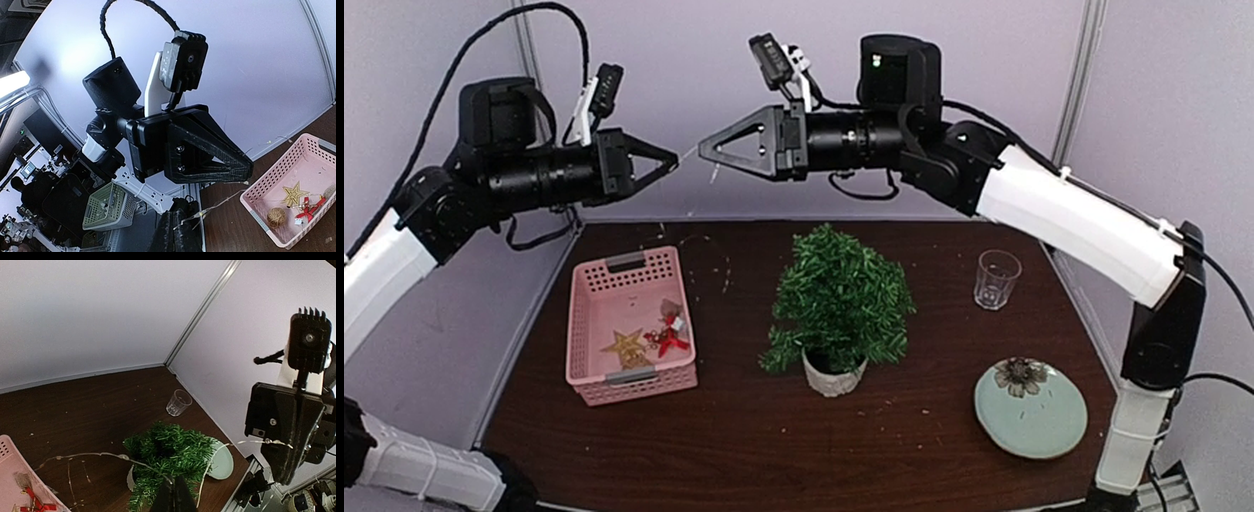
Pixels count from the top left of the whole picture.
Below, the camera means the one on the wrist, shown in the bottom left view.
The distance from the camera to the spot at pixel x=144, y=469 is 31.5cm.
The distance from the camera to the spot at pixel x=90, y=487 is 38.7cm.
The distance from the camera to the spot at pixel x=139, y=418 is 64.5cm.
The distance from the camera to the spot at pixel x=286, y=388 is 15.6cm.
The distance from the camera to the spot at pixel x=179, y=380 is 102.8cm.
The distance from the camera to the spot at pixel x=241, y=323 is 74.4cm.
